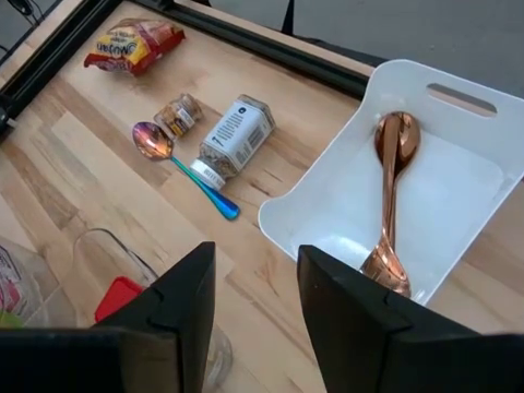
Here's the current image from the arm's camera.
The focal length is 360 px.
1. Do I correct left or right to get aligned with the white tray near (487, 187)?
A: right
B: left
A
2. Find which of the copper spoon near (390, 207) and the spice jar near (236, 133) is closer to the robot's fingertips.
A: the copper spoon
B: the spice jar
A
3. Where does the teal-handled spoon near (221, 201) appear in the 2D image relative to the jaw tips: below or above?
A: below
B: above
B
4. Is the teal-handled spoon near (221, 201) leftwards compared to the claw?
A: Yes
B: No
A
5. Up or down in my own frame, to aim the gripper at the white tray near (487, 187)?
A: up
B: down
B
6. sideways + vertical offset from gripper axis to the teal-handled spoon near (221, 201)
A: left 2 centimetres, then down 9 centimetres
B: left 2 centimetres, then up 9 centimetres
A
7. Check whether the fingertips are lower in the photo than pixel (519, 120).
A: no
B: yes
B
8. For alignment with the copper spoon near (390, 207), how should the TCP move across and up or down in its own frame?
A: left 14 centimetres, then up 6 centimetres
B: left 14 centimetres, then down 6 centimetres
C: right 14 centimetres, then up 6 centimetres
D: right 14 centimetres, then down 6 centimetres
D
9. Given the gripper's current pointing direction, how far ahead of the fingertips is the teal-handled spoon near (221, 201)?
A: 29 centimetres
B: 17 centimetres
A
